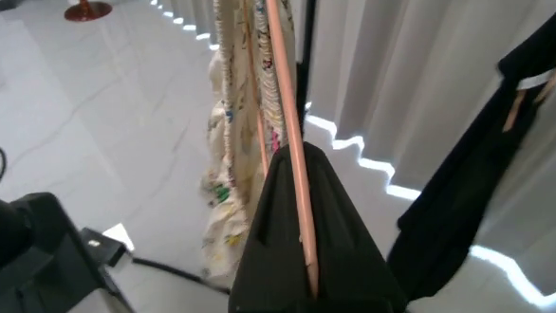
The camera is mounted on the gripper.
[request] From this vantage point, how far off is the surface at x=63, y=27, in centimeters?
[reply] Estimated at 232.1 cm.
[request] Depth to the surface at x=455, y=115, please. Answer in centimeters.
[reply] The surface at x=455, y=115 sits about 100.1 cm away.
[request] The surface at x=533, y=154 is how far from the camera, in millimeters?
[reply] 885 mm or so.
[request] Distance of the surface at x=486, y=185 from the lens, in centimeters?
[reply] Close to 47.5 cm.
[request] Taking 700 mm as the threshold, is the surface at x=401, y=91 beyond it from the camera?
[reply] Yes
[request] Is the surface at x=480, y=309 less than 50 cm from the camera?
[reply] No
